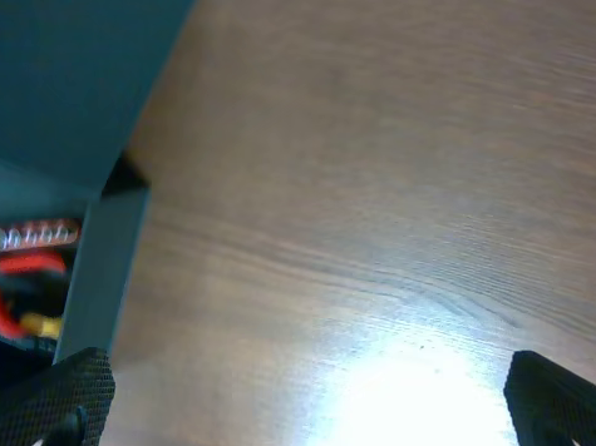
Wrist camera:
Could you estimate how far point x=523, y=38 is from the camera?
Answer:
28.8 cm
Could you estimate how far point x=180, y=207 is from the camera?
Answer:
32.8 cm
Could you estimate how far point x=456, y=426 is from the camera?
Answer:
35.7 cm
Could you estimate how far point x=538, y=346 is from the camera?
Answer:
33.7 cm
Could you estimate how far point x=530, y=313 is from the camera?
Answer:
33.1 cm
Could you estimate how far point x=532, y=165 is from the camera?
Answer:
30.6 cm
